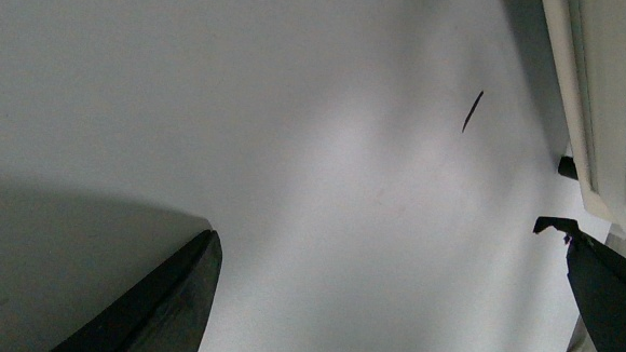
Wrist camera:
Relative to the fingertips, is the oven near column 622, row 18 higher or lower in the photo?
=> higher
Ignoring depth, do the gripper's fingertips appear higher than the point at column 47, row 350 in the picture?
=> yes
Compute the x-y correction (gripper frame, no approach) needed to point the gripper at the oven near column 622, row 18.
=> 8.8 centimeters right and 3.3 centimeters up
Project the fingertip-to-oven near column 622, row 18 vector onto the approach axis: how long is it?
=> approx. 7.3 centimeters
